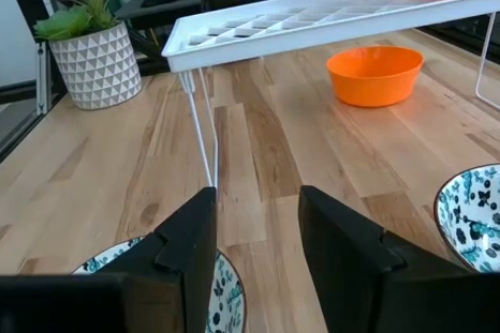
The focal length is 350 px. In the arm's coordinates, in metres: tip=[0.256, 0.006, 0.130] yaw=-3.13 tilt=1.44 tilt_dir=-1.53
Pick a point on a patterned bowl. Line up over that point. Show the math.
Patterned bowl: at (499, 202)
Going straight down, the gripper lands: below the picture
Error right in the picture ≈ 0.154 m
Error up in the picture ≈ 0.098 m
Picture right, in the arm's axes = (cos(yaw), sin(yaw)) = (cos(-3.13), sin(-3.13)) = (-1.000, -0.012)
Picture up, in the arm's axes = (-sin(yaw), cos(yaw)) = (0.012, -1.000)
Move = error right × picture right + error up × picture up = 0.154 × (-1.000, -0.012) + 0.098 × (0.012, -1.000) = (-0.153, -0.100) m
Target = tip + move = (0.256, 0.006) + (-0.153, -0.100) = (0.103, -0.094) m
Distance to move = √((-0.153)² + (-0.100)²) = 0.183 m
Lined up before moving (within 0.02 m)? 0.183 ≥ 0.02, so no
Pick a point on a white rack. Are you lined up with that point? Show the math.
White rack: at (218, 43)
Going straight down, the gripper lands: below the picture
Error right in the picture ≈ -0.017 m
Error up in the picture ≈ 0.193 m
Picture right, in the arm's axes = (cos(yaw), sin(yaw)) = (cos(-3.13), sin(-3.13)) = (-1.000, -0.012)
Picture up, in the arm's axes = (-sin(yaw), cos(yaw)) = (0.012, -1.000)
Move = error right × picture right + error up × picture up = -0.017 × (-1.000, -0.012) + 0.193 × (0.012, -1.000) = (0.019, -0.193) m
Target = tip + move = (0.256, 0.006) + (0.019, -0.193) = (0.275, -0.187) m
Distance to move = √(0.019² + (-0.193)²) = 0.194 m
Lined up (within 0.02 m)? 0.194 ≥ 0.02, so no
